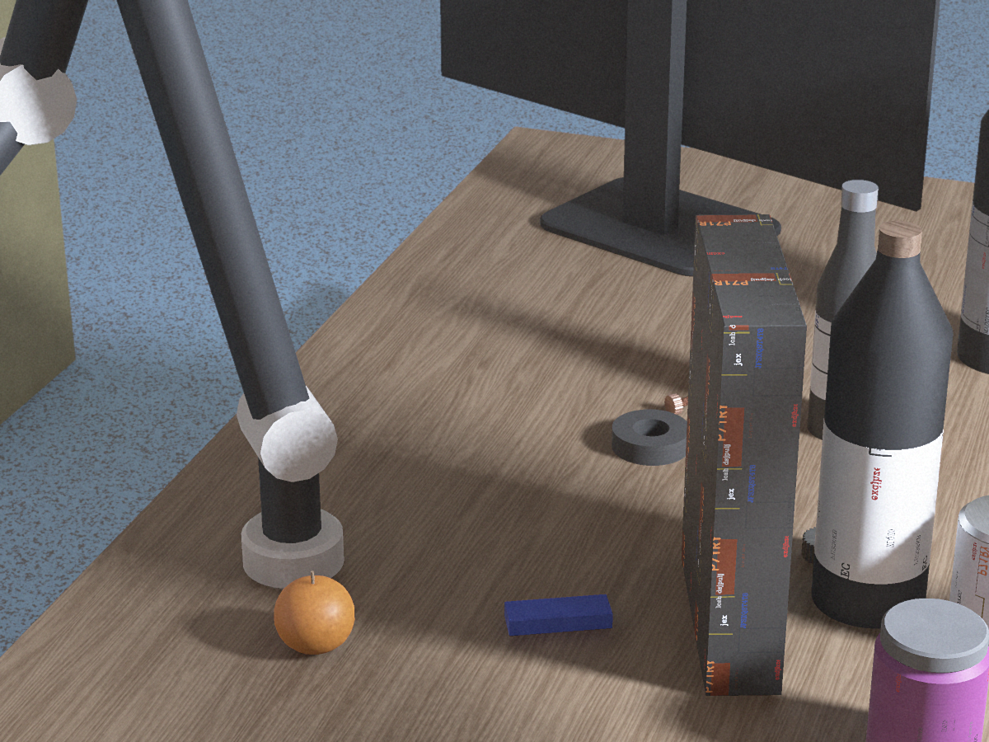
Tell me the depth offset from the block at (558, 615) to the monitor at (710, 96).
0.6 m
What distance is there between the monitor at (710, 96) and the box at (741, 452)?
0.8 m
Could you check which is nearer to the camera, the point at (663, 262) or the point at (188, 124)?
the point at (188, 124)
what is distance of the point at (769, 166) to the camera
2.2 m
